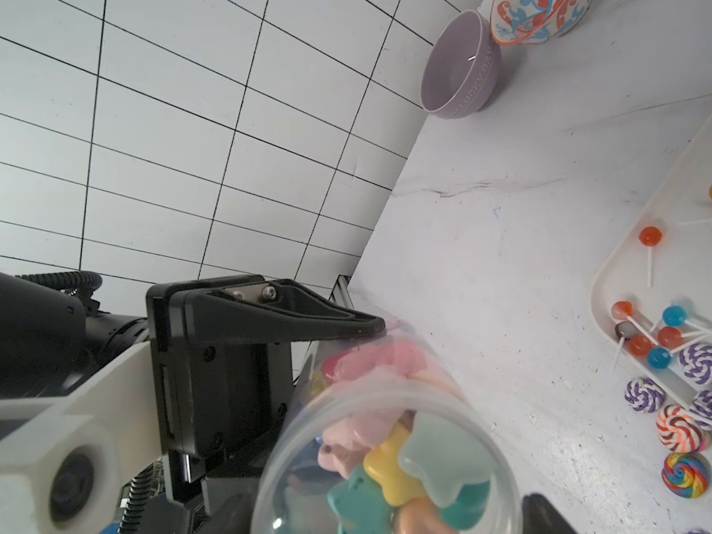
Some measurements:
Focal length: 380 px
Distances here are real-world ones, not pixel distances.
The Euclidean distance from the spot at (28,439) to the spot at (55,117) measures 563 mm.
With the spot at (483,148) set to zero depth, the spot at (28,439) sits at -374 mm.
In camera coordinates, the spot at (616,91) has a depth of 341 mm.
